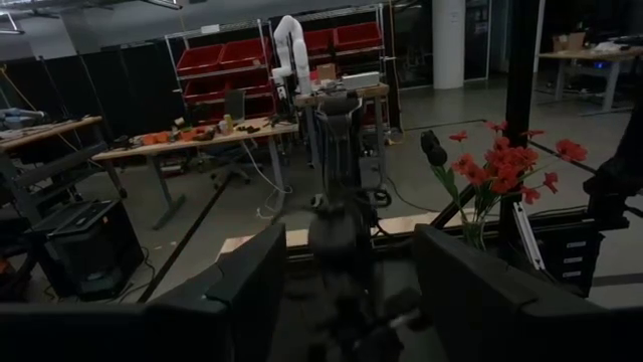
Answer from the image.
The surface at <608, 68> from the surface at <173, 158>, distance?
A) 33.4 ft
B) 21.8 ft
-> B) 21.8 ft
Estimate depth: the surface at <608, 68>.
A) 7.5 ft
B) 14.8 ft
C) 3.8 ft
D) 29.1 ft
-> B) 14.8 ft
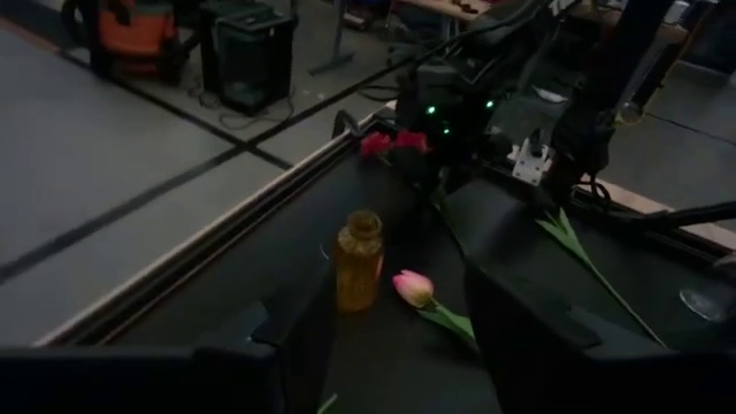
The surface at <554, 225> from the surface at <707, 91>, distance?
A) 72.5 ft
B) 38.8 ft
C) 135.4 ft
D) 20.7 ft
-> D) 20.7 ft
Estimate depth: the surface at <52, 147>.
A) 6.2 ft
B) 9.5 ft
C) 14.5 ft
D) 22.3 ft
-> A) 6.2 ft
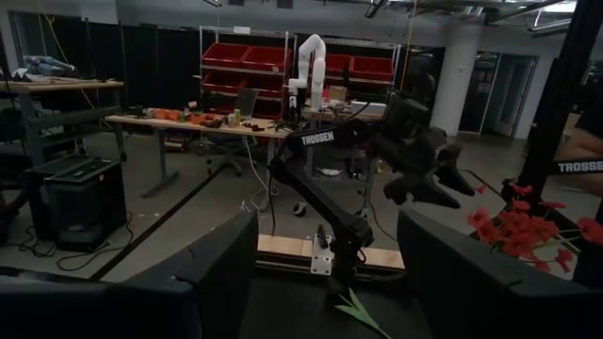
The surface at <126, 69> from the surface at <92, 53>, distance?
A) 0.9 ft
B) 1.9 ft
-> B) 1.9 ft
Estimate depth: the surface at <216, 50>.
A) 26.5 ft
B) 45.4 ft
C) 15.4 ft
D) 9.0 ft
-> C) 15.4 ft
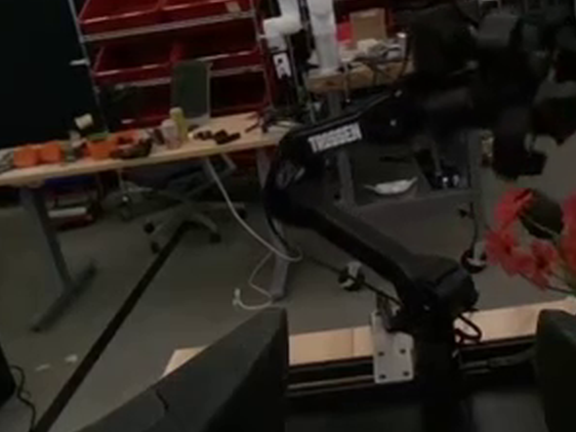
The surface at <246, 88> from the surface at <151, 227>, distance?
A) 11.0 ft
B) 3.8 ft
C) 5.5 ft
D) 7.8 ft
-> B) 3.8 ft
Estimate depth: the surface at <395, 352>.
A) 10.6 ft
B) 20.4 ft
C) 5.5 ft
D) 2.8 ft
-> D) 2.8 ft
